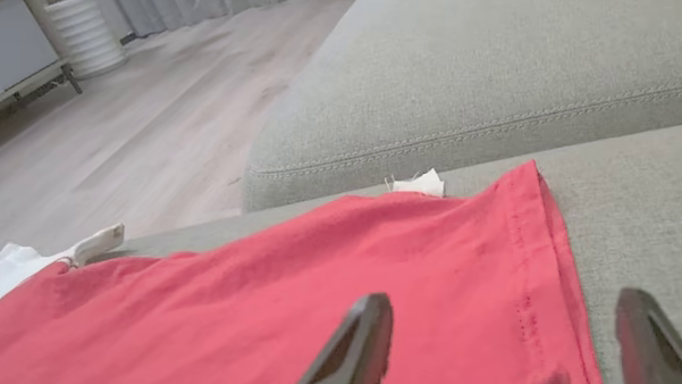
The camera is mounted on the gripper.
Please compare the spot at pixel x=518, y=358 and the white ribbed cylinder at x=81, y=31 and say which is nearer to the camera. The spot at pixel x=518, y=358
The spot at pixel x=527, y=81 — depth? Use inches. 18.5 inches
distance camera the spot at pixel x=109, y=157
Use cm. 198.7 centimetres
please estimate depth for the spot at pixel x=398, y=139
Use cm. 49.2 centimetres
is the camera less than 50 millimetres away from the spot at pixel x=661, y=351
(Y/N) N
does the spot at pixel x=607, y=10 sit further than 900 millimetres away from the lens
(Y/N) N
